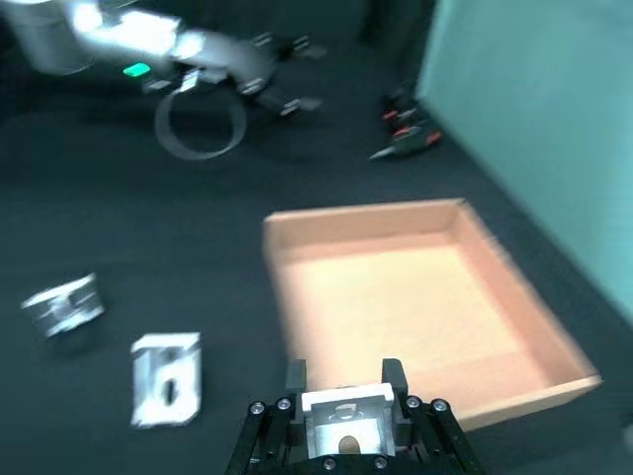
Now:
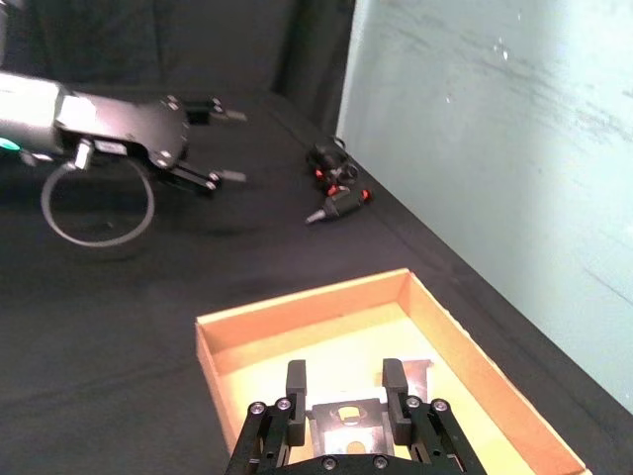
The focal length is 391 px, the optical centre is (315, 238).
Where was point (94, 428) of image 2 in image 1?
[187, 286]
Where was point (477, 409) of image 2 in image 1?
[505, 326]
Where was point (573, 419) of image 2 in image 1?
[604, 351]
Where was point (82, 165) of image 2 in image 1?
[192, 87]
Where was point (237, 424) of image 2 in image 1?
[292, 301]
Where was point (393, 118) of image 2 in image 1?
[480, 69]
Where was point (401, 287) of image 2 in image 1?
[449, 218]
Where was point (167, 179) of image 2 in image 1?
[256, 104]
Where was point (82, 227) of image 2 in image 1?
[184, 146]
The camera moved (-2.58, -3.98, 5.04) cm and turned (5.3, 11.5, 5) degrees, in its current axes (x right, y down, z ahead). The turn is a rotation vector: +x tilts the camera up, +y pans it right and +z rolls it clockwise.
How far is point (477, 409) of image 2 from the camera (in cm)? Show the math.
Match in image 1: (505, 326)
Lens distortion: small
Without the rotation = (505, 326) rotated by (-5.3, -11.5, -5) degrees = (427, 344)
Disparity in y = 344 - 409 = -65 px
Pixels from centre = 344 - 238 = 106 px
Depth = (focal length * move down - pixels from centre * move ahead) / disparity = (391 * (-3.98) - 106 * 5.04) / (-65) = (-1556.18 - 534.24) / (-65) = -2090.42 / (-65) = 32.2 cm
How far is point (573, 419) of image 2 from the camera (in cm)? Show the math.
Match in image 1: (604, 351)
Lens distortion: small
Without the rotation = (604, 351) rotated by (-5.3, -11.5, -5) degrees = (512, 355)
Disparity in y = 355 - 419 = -64 px
Pixels from centre = 355 - 238 = 117 px
Depth = (focal length * move down - pixels from centre * move ahead) / disparity = (391 * (-3.98) - 117 * 5.04) / (-64) = (-1556.18 - 589.68) / (-64) = -2145.86 / (-64) = 33.5 cm
